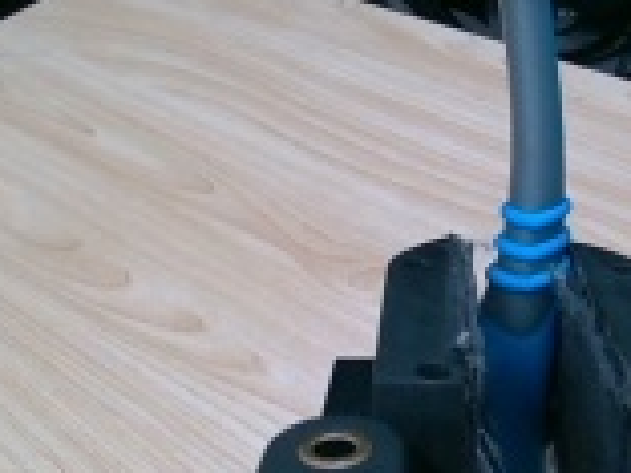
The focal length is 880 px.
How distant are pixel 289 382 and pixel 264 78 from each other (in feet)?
0.743

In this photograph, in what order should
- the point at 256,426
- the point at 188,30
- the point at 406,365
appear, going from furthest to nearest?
1. the point at 188,30
2. the point at 256,426
3. the point at 406,365

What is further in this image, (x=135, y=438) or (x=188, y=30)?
(x=188, y=30)

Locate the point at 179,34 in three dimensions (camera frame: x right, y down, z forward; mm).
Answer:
(-80, -124, 565)

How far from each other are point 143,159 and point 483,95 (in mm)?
176

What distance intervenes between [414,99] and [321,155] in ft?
0.202

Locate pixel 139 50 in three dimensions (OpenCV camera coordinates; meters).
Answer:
(-0.104, -0.112, 0.559)

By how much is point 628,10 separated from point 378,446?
1822mm

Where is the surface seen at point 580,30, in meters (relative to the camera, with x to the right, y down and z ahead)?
(0.518, -0.402, 1.682)

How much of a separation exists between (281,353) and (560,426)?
250 mm

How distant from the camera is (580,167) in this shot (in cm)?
38.7

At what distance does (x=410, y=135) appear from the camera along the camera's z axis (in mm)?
433

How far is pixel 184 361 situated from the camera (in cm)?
34.9

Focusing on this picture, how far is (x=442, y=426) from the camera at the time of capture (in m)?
0.077

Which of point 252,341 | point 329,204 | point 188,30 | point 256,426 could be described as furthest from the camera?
point 188,30

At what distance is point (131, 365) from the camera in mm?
354

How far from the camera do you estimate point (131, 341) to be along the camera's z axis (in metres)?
0.365

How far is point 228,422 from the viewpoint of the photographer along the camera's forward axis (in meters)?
0.320

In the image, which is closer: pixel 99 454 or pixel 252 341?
pixel 99 454

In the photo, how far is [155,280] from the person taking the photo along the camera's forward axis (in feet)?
1.278

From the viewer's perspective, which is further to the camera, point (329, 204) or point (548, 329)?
point (329, 204)

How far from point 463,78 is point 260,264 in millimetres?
161

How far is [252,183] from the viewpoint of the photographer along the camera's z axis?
0.430 m
